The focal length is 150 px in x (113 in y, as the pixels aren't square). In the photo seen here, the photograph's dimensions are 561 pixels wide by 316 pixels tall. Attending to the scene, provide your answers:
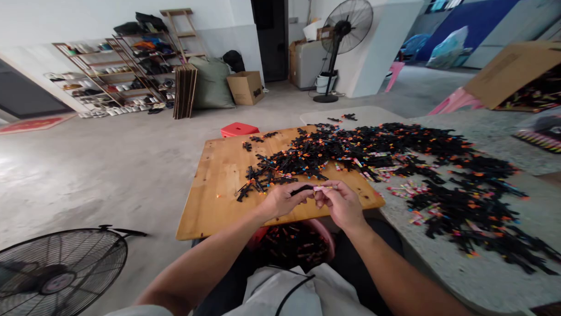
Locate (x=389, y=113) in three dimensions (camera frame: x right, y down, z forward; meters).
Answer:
(0.810, -0.438, 1.134)

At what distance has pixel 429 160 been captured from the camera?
0.674 metres

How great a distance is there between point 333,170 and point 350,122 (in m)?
0.570

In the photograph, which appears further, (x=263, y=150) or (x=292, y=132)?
(x=292, y=132)

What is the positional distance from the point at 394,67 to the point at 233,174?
328.4 cm

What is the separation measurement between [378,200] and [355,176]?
13.6 cm

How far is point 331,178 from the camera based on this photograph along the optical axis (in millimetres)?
590

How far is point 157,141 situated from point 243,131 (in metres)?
1.472

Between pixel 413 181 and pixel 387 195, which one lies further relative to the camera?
pixel 413 181

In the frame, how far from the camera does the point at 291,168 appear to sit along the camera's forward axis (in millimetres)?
604

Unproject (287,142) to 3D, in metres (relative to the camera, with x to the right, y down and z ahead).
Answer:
(0.037, -0.112, 0.792)

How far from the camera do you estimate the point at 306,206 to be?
0.522m

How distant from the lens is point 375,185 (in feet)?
1.842

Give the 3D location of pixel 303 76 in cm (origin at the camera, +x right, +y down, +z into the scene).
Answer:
(46.5, -219.5, 306.0)

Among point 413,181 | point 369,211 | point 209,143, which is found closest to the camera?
point 369,211

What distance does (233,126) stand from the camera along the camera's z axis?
1.336 meters

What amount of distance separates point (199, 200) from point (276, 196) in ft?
1.277

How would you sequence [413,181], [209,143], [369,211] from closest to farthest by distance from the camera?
[369,211], [413,181], [209,143]

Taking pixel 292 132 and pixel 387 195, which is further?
pixel 292 132

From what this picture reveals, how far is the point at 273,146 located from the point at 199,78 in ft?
9.001

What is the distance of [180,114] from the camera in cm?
241.1

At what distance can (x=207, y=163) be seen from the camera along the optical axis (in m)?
0.708

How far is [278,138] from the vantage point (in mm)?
835
